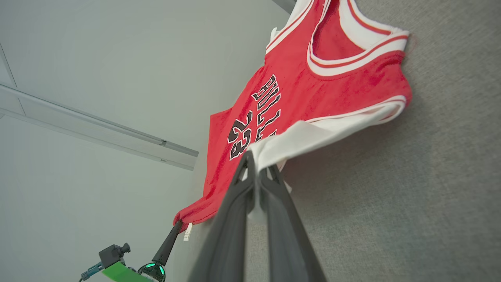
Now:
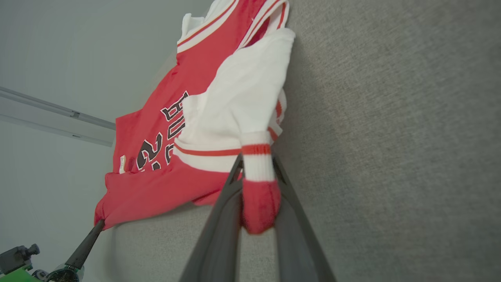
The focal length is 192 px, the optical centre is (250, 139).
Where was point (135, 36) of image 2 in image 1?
[214, 73]
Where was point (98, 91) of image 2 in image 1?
[182, 122]
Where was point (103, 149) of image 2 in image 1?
[183, 172]
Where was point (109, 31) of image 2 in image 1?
[194, 71]
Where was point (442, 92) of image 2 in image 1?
out of view
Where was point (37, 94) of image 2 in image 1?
[137, 127]
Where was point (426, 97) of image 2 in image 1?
out of view
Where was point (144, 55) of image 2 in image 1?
[220, 88]
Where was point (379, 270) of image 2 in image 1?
out of view
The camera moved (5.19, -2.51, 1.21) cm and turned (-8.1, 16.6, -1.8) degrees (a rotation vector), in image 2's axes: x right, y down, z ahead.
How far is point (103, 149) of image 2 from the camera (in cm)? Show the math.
Match in image 1: (183, 172)
Lens distortion: small
Corrected for the turn = (183, 172) rotated by (8.1, -16.6, 1.8) degrees = (112, 144)
Disparity in x = 112 - 103 = 9 px, too small to triangulate
Estimated depth ~ 95.7 cm
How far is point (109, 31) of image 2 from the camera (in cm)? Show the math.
Match in image 1: (194, 71)
Lens distortion: too large to triangulate
Estimated depth ~ 63.9 cm
